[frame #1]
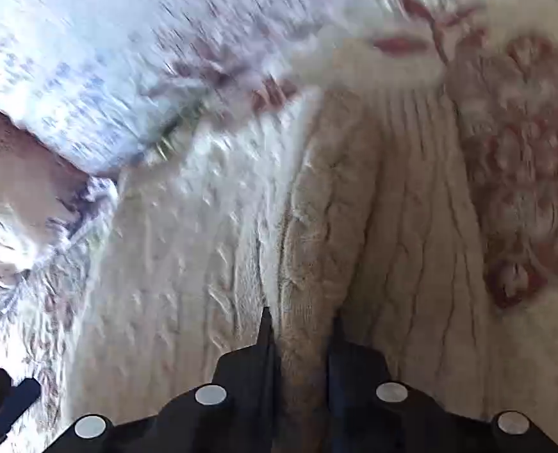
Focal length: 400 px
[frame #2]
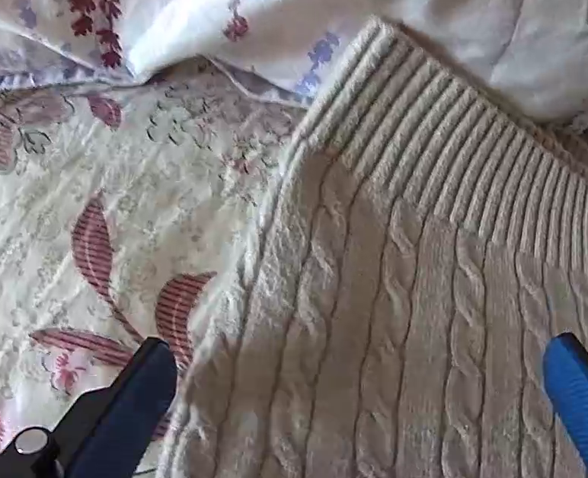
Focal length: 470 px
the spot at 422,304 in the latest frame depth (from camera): 0.145 m
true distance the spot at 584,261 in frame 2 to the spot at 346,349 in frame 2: 0.116 m
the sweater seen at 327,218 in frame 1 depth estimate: 0.125 m
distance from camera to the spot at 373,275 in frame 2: 0.147 m
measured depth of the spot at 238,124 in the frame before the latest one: 0.250 m
